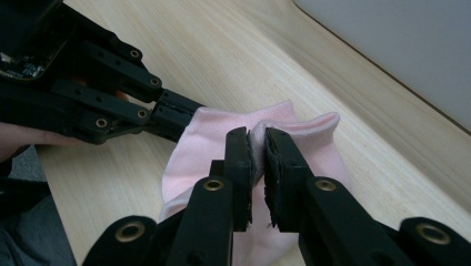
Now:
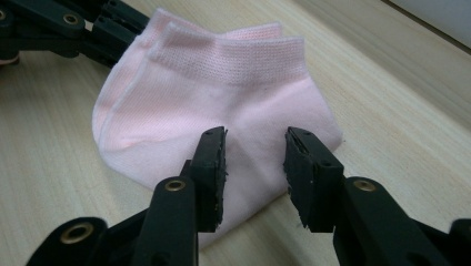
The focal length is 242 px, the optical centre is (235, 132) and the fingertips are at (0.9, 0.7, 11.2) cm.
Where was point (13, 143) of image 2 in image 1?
[93, 192]
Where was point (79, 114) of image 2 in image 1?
[140, 172]
